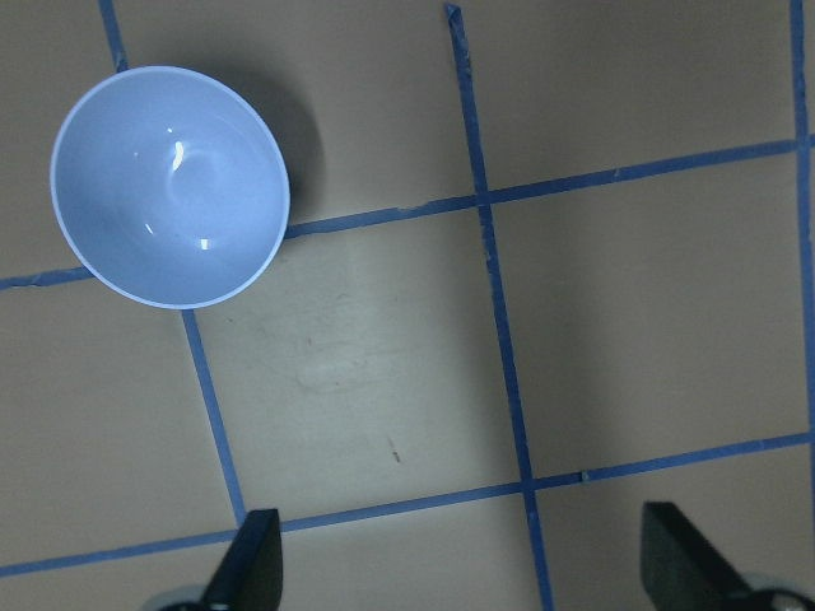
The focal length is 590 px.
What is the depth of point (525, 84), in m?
0.42
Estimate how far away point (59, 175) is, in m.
0.37
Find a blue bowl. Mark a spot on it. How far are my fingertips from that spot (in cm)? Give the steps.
Where the fingertips would meet: pixel (456, 519), depth ≈ 16.0 cm
Blue bowl: pixel (171, 181), depth ≈ 42.4 cm
Ahead = object depth − fingertip depth = 42.4 − 16.0 = 26.4 cm
Right of the fingertips ≈ -18.4 cm
Down from the fingertips ≈ -14.8 cm
Straight-line distance = √(ahead² + right² + down²) = √(26.4² + (-18.4)² + (-14.8)²) = 35.4 cm
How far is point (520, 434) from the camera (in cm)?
48.0
